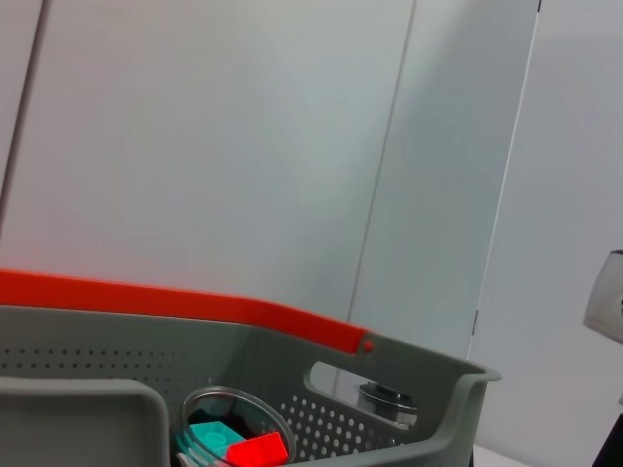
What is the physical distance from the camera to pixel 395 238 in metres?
0.763

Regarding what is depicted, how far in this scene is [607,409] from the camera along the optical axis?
34.01 inches

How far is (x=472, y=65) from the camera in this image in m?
0.850

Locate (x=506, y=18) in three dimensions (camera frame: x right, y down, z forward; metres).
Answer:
(0.306, -0.333, 0.912)

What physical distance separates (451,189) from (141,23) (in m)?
0.534

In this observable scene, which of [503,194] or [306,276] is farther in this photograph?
[503,194]

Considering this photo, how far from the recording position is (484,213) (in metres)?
0.960

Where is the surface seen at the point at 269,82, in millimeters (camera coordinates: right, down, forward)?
(-34, -146, 558)

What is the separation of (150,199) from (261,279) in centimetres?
15.3

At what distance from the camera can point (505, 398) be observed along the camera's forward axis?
96.0cm

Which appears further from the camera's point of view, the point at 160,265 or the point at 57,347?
the point at 160,265

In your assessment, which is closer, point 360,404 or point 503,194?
point 360,404

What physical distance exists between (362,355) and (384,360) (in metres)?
0.022

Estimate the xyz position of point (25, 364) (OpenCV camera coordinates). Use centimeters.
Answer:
(-19.3, 8.8, 41.3)

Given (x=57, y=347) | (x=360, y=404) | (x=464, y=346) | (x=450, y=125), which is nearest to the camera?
(x=57, y=347)

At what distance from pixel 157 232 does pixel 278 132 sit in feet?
0.534

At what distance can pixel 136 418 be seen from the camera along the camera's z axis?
18.9cm

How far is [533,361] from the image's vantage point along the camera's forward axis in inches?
36.99

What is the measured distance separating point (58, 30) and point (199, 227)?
0.188m

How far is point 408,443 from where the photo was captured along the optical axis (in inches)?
17.31

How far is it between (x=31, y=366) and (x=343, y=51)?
0.426 metres

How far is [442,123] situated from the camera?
31.86 inches

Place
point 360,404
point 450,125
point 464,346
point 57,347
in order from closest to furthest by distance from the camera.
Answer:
point 57,347 < point 360,404 < point 450,125 < point 464,346
